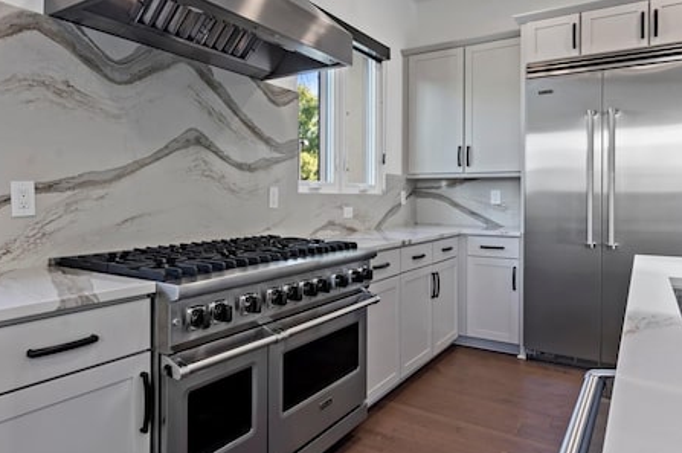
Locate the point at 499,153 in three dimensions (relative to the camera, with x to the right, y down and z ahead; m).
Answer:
(1.25, -0.59, 4.08)

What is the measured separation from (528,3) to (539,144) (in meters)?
1.31

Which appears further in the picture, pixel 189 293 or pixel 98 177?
pixel 98 177

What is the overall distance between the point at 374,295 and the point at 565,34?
2415mm

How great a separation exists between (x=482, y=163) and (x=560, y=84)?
0.83 meters

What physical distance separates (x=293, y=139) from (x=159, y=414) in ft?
6.33

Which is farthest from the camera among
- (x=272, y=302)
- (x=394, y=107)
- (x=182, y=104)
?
(x=394, y=107)

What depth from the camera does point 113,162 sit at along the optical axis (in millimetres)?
1959

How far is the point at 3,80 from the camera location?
62.7 inches

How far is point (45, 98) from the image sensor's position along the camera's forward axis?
172 cm

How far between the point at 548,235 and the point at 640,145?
0.80 meters

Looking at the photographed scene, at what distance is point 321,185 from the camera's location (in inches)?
133

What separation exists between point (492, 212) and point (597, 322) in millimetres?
1219

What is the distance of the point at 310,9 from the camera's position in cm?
204

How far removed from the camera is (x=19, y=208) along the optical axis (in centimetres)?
166

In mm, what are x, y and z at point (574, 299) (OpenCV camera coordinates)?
(1582, 494, 3611)

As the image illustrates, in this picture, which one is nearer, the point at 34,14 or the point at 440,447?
the point at 34,14

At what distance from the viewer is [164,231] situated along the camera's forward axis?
7.17ft

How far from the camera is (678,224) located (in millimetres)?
3313

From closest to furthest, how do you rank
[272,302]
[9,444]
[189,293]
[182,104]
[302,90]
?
[9,444]
[189,293]
[272,302]
[182,104]
[302,90]

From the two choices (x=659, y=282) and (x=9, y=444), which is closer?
(x=9, y=444)

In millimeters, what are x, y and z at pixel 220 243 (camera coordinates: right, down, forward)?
(-572, 78, 2320)

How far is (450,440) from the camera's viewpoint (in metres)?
2.52
